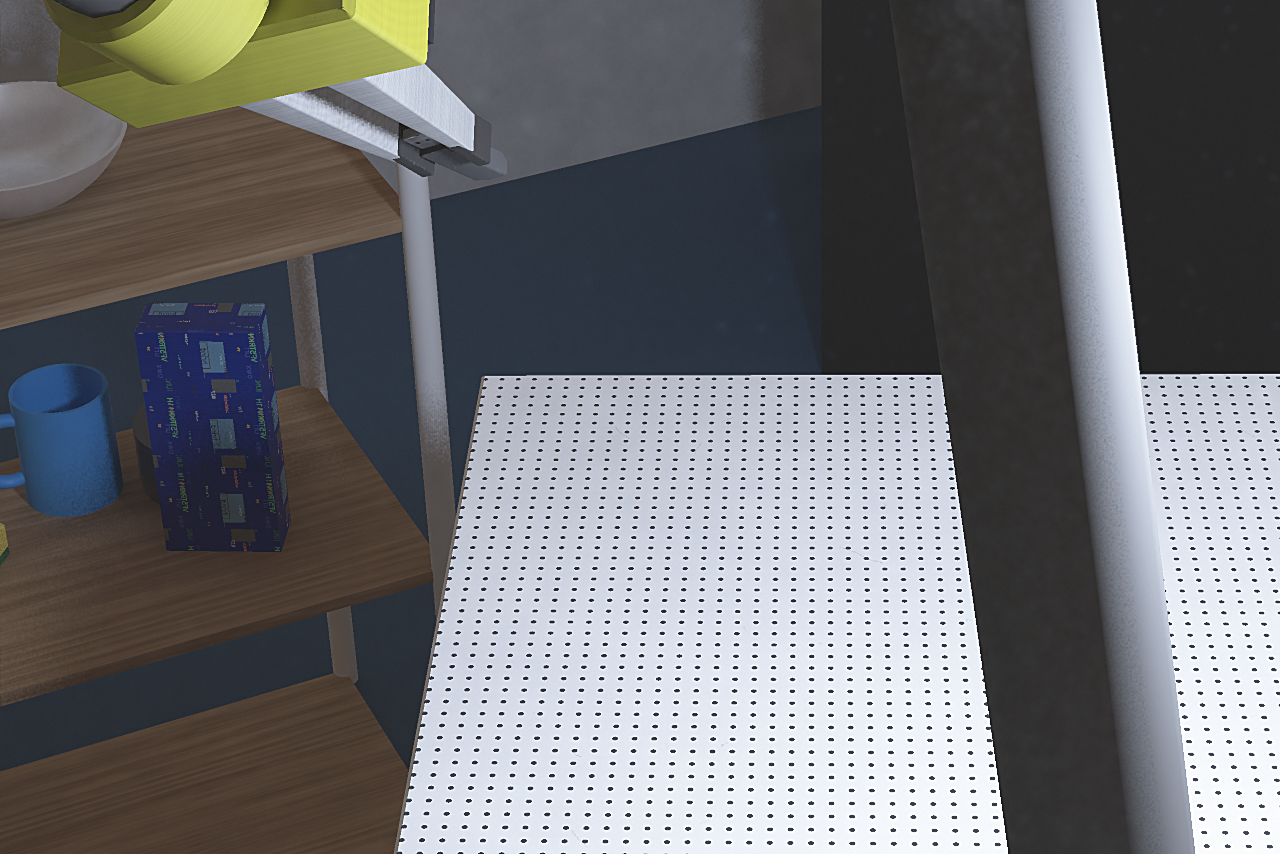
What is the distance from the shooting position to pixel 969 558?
34.27 inches

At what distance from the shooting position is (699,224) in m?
3.055

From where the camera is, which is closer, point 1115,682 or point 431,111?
point 1115,682

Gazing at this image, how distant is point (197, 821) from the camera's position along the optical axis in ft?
7.398

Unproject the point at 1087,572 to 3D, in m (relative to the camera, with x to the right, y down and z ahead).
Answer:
(0.129, 0.042, 0.844)

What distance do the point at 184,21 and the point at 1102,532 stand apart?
378 millimetres

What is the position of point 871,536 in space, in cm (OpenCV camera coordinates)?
(11.3, 5.3, 142.6)

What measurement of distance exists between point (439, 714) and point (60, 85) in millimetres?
367

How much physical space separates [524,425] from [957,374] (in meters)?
0.699

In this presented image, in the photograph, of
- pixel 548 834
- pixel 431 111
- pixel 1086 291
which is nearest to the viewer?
pixel 1086 291

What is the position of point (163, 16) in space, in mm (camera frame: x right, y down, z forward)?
(-164, -141, 1007)

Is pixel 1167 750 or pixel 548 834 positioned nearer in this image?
pixel 1167 750

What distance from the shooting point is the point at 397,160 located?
1189mm

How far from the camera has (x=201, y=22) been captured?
3.342 ft

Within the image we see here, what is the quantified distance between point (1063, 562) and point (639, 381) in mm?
725

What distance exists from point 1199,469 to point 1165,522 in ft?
0.169

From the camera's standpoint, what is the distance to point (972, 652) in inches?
52.96

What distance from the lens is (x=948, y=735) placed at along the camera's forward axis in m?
1.295

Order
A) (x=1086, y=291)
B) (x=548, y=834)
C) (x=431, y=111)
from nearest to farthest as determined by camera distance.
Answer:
(x=1086, y=291)
(x=431, y=111)
(x=548, y=834)

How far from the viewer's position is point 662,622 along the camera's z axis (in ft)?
4.504

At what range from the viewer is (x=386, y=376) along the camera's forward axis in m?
2.819

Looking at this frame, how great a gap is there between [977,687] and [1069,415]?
1.673ft
